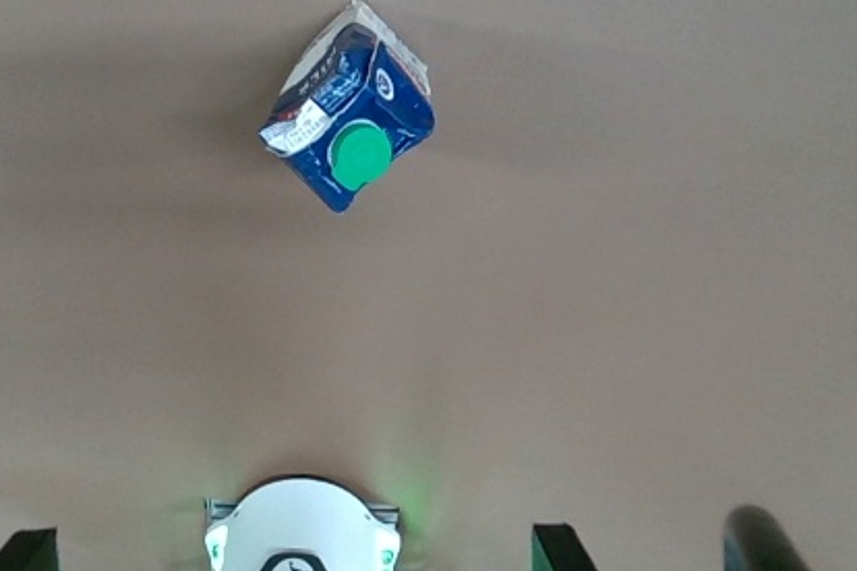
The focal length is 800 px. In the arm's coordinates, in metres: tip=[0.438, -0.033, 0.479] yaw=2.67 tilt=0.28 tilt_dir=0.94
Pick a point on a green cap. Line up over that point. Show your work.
Green cap: pixel (359, 152)
Going straight down, the gripper lands at: (345, 157)
Error right in the picture ≈ 0.007 m
Error up in the picture ≈ 0.002 m
Picture right, in the arm's axes = (cos(yaw), sin(yaw)) = (cos(2.67), sin(2.67)) = (-0.891, 0.454)
Picture up, in the arm's axes = (-sin(yaw), cos(yaw)) = (-0.454, -0.891)
Move = error right × picture right + error up × picture up = 0.007 × (-0.891, 0.454) + 0.002 × (-0.454, -0.891) = (-0.007, 0.001) m
Target = tip + move = (0.438, -0.033) + (-0.007, 0.001) = (0.431, -0.032) m
Length of the move = √((-0.007)² + 0.001²) = 0.007 m
Lined up before the move (within 0.02 m)? 0.007 < 0.02, so yes
